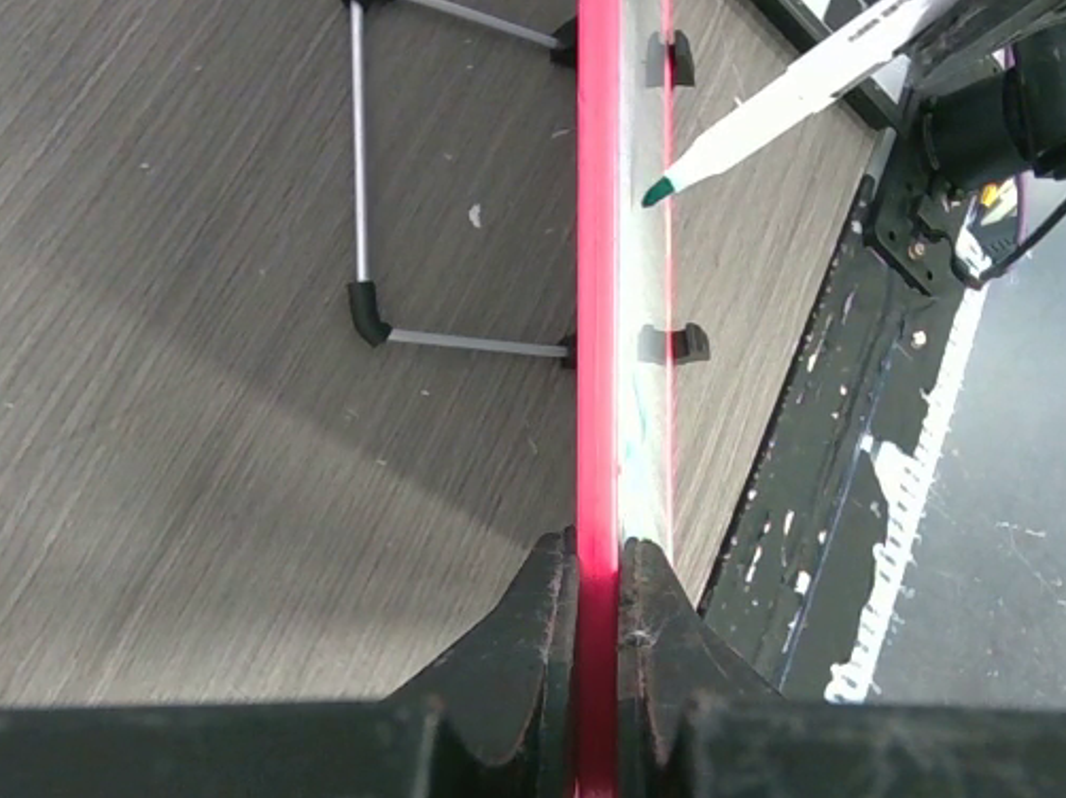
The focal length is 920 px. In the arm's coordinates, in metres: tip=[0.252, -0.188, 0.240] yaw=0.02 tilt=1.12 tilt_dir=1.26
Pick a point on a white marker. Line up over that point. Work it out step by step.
White marker: at (856, 49)
Going straight down, the gripper lands at: (260, 571)
Error right in the image ≈ 0.039 m
Error up in the image ≈ 0.088 m
Image right, in the arm's axes = (cos(yaw), sin(yaw)) = (cos(0.02), sin(0.02)) = (1.000, 0.020)
Image up, in the arm's axes = (-sin(yaw), cos(yaw)) = (-0.020, 1.000)
Move = error right × image right + error up × image up = 0.039 × (1.000, 0.020) + 0.088 × (-0.020, 1.000) = (0.037, 0.089) m
Target = tip + move = (0.252, -0.188) + (0.037, 0.089) = (0.289, -0.099) m
Length of the move = √(0.037² + 0.089²) = 0.096 m
Lined up to begin with (within 0.02 m)? 0.096 ≥ 0.02, so no
